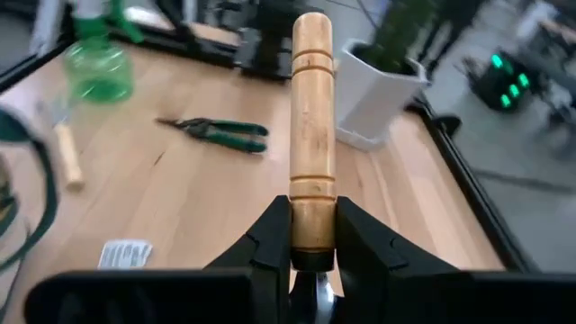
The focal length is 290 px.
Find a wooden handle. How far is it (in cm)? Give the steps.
Position in the image: (312, 142)
Opposite edges: (291, 141), (334, 141)
Apparent span = 334 - 291 = 43 px
Real span: about 1.6 cm
Distance = focal length * real span / apparent span = 290 * 1.6 / 43 = 10.8 cm
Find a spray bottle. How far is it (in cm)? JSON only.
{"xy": [96, 61], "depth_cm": 40.7}
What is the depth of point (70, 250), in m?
0.273
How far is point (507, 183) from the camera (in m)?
2.129
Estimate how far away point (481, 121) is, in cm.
279.2
